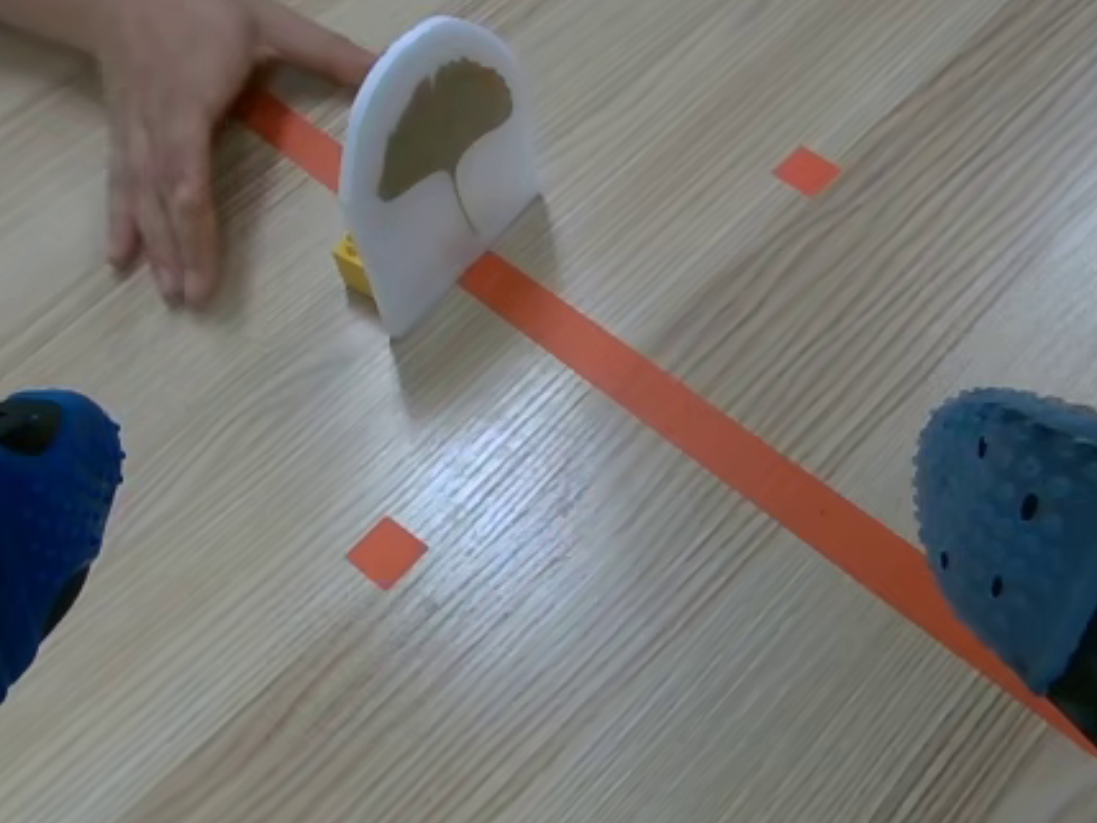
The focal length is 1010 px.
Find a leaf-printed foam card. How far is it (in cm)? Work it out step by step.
Position in the image: (439, 170)
Opposite edges: (354, 236), (516, 67)
Size in pixels = √((516 − 354)² + (236 − 67)²) = 234 px
Actual size ≈ 8.0 cm
Depth = focal length × actual size / size in pixels = 1010 × 8.0 / 234 = 34.5 cm
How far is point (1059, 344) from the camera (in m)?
0.317
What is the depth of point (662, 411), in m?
0.331
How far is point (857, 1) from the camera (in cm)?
40.4
